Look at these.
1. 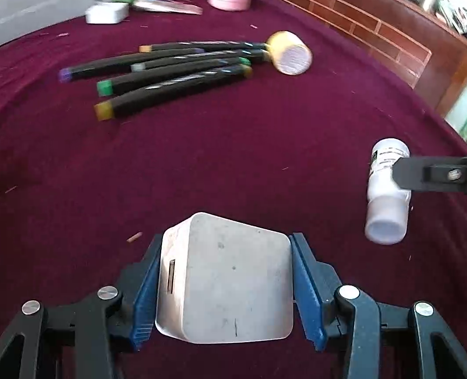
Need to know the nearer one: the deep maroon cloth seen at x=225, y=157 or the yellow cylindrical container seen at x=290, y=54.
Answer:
deep maroon cloth
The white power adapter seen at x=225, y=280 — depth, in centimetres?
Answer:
9.1
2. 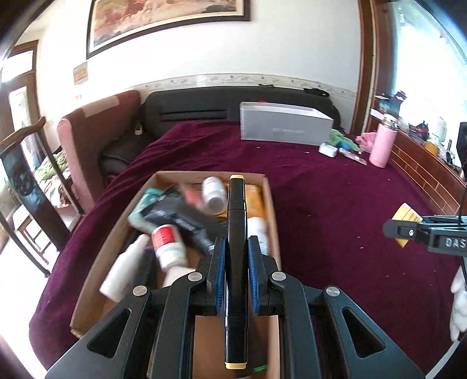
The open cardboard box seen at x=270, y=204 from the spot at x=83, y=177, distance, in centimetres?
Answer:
131.1
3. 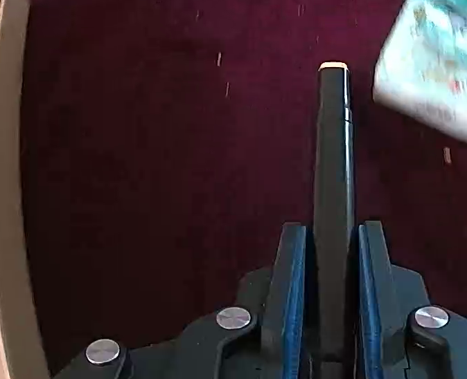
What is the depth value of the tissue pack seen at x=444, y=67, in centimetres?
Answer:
15.2
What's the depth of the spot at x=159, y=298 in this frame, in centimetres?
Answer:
14.3
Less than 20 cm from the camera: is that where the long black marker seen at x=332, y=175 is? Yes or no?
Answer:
yes
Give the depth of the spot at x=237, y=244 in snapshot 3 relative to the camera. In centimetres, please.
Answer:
15.0
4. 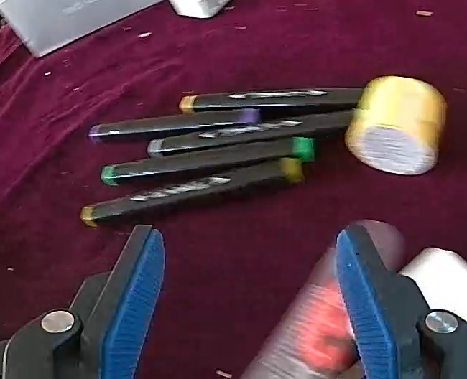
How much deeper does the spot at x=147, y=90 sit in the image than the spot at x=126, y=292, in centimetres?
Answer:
27.3
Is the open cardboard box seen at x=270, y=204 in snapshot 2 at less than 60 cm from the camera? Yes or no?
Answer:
yes
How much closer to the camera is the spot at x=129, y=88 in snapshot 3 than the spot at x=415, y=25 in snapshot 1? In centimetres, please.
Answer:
40.6
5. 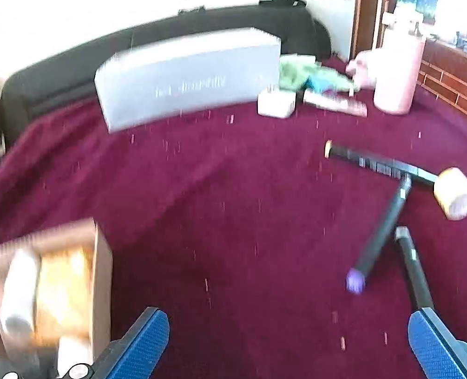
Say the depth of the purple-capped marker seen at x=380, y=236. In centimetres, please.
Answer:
20.5
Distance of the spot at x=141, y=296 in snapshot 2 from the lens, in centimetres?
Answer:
6.1
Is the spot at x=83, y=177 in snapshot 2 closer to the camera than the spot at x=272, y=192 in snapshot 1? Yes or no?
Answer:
no
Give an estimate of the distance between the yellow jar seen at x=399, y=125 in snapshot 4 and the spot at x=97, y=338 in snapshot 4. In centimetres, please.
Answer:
15.7
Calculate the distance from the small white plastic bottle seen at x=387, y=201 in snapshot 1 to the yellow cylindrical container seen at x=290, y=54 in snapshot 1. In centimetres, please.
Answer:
18.5
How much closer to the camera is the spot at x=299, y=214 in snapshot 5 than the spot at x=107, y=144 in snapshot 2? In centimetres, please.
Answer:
84.8
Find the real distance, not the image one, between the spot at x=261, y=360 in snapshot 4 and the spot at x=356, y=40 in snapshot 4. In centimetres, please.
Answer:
21.6
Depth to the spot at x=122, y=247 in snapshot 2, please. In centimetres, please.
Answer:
20.3
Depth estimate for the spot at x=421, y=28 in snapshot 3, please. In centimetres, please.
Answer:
16.1
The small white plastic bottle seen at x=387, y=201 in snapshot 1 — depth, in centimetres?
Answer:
15.4
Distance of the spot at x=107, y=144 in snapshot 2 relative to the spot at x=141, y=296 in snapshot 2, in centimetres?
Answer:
148.0
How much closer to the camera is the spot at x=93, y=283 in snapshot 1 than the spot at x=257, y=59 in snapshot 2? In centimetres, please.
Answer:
116.1
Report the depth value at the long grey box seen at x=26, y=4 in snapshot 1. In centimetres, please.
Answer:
23.5
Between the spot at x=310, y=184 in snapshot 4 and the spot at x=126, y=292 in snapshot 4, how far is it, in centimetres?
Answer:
16.0
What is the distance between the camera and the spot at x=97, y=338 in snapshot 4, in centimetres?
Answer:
7.9
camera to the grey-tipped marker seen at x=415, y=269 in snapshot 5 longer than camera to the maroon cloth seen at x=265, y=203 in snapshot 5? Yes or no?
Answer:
no
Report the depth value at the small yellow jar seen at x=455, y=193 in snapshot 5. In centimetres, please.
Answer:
21.3
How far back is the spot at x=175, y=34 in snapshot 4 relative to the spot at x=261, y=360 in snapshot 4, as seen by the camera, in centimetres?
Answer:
21.3
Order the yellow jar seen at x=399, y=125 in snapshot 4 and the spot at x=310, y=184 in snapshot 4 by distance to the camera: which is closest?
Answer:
yellow jar seen at x=399, y=125 in snapshot 4
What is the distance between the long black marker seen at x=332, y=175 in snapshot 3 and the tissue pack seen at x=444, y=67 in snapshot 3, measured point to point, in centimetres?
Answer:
7.4
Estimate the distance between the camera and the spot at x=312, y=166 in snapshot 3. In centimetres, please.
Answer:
15.9
